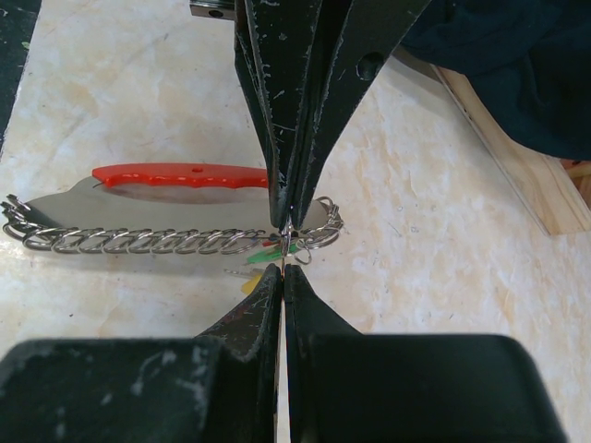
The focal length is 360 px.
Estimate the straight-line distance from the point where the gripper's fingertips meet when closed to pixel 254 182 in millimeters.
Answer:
83

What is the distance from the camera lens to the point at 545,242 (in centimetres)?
45.5

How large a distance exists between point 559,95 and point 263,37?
36.4cm

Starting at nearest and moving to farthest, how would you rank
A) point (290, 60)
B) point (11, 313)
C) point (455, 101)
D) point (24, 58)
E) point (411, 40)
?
point (290, 60)
point (11, 313)
point (24, 58)
point (411, 40)
point (455, 101)

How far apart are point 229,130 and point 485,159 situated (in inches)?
12.25

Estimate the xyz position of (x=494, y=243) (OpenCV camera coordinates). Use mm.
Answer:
(221, 21, 398)

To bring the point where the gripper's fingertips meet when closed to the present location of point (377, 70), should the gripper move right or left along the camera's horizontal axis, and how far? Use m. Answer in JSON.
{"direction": "right", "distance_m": 0.028}

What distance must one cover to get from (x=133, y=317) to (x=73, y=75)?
0.148 metres

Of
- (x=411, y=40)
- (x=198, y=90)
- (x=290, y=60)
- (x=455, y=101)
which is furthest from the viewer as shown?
(x=455, y=101)

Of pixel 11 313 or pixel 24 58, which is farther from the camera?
pixel 24 58

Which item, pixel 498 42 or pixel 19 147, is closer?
pixel 19 147

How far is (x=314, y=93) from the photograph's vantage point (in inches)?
4.58

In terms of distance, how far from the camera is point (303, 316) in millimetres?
91

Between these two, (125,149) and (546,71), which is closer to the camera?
(125,149)

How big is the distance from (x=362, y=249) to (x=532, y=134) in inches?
8.34

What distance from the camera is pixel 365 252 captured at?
0.303 m

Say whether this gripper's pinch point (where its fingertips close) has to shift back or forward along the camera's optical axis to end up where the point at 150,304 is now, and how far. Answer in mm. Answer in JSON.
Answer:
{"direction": "forward", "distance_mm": 65}

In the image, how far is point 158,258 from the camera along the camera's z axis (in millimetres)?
220

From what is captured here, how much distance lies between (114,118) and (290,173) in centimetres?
14.7

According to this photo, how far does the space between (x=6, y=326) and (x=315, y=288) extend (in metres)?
0.185

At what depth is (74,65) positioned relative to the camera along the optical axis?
215 mm

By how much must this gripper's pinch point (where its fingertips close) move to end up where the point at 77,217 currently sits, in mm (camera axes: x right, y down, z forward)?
(-101, -24, 23)

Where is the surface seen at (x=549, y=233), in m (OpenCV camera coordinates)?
(0.322, 0.011, 0.453)

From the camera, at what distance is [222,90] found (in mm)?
261

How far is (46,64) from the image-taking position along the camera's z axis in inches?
8.16

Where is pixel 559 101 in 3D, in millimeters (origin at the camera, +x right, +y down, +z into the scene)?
(251, -117, 340)

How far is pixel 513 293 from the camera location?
40.2 cm
